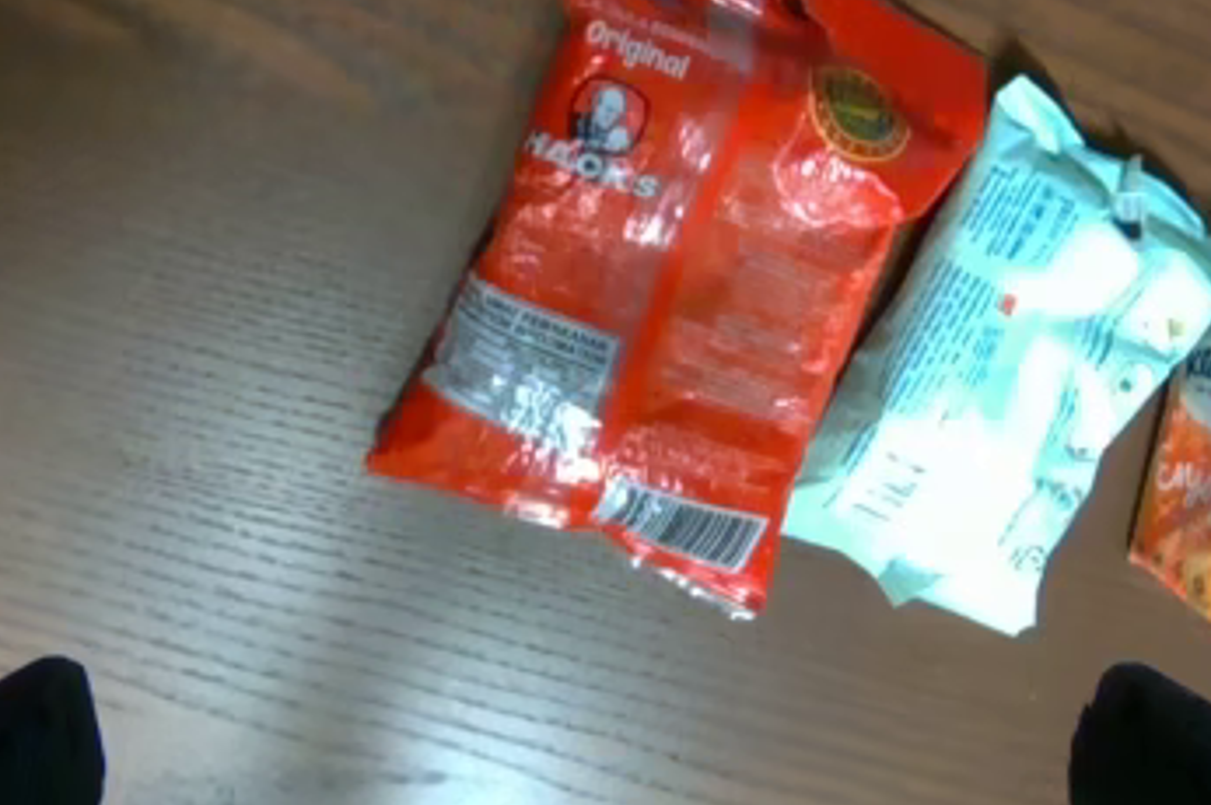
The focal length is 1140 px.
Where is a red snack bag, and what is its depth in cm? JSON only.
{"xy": [761, 110], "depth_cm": 25.8}
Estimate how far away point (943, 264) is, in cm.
28.3
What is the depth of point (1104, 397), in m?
0.290
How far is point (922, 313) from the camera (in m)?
0.285
